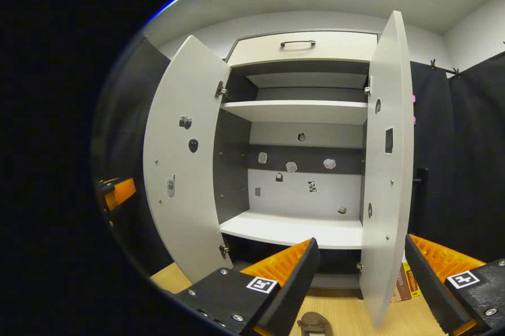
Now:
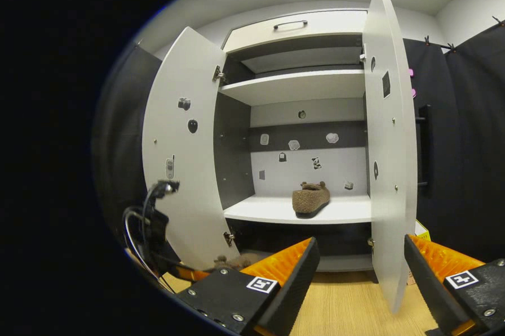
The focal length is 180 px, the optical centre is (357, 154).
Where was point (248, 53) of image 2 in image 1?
[253, 69]
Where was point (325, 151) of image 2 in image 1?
[321, 176]
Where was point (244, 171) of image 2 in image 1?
[241, 187]
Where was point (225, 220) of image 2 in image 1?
[221, 235]
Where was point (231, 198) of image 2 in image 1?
[227, 213]
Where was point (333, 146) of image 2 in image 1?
[330, 171]
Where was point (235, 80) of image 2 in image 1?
[238, 98]
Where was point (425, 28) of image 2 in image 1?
[432, 50]
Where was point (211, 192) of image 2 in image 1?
[209, 209]
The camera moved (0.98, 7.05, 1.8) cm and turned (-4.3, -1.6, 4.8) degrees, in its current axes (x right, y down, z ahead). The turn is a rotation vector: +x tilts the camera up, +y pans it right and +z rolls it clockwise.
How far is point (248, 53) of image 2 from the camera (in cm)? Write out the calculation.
Match in image 1: (253, 69)
Lens distortion: too large to triangulate
Depth by eye: about 47.3 cm
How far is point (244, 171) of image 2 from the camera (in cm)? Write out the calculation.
Match in image 1: (241, 187)
Lens distortion: too large to triangulate
Depth by eye: about 65.2 cm
